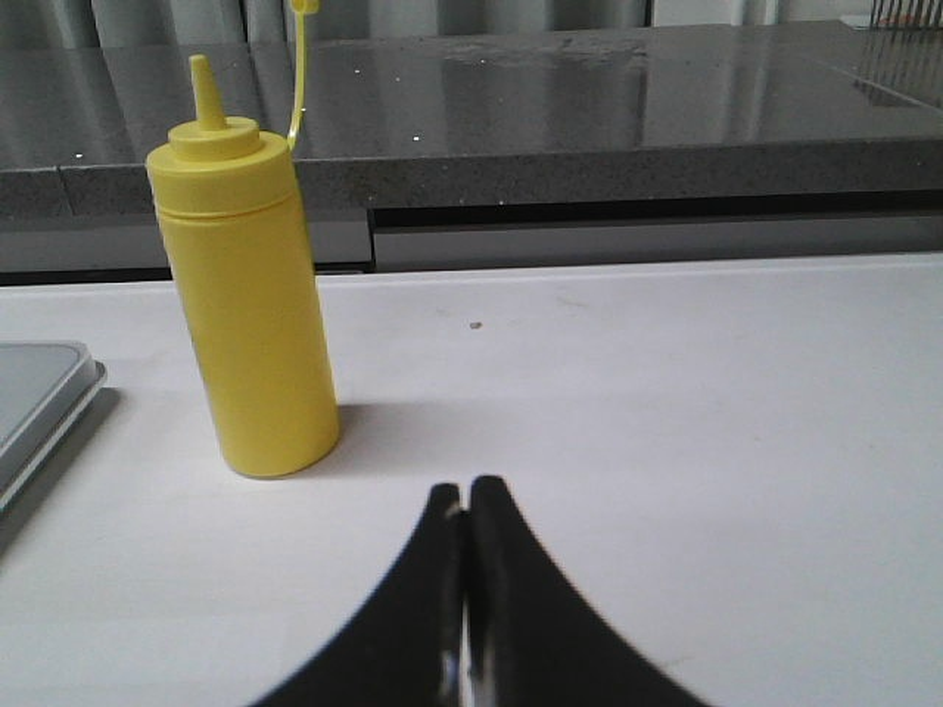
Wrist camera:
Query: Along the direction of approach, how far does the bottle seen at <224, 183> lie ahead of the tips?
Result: 202 mm ahead.
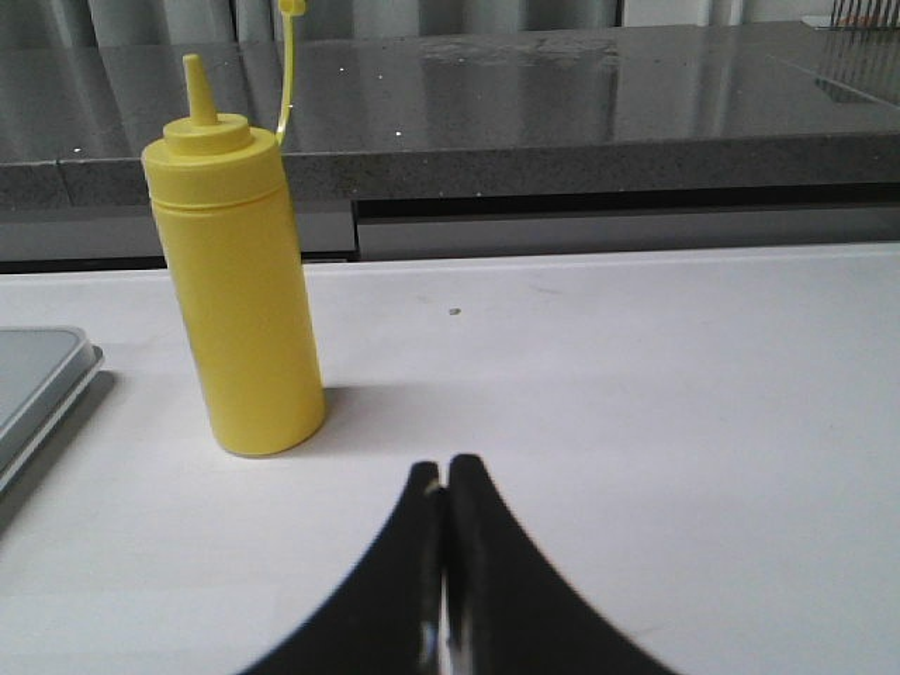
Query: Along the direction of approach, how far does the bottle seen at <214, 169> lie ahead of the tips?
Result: 203 mm ahead.
